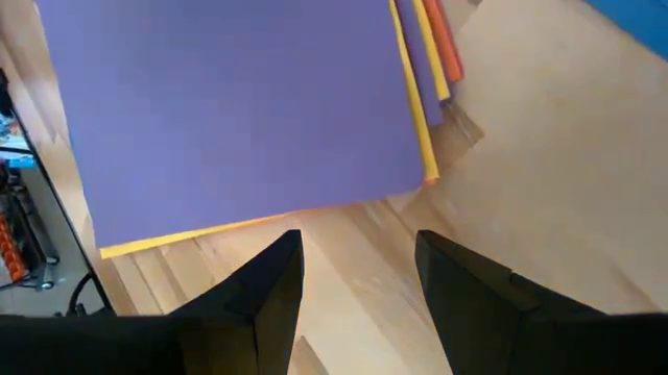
### After the gripper moves 0.016 metres in its pointing direction, are the fingertips beyond the point level with the thin yellow strip at pixel (413, 94)? Return a boolean.
False

### State whether the fingertips appear to the right or left of the thin yellow strip at pixel (413, 94) in the image.
Left.

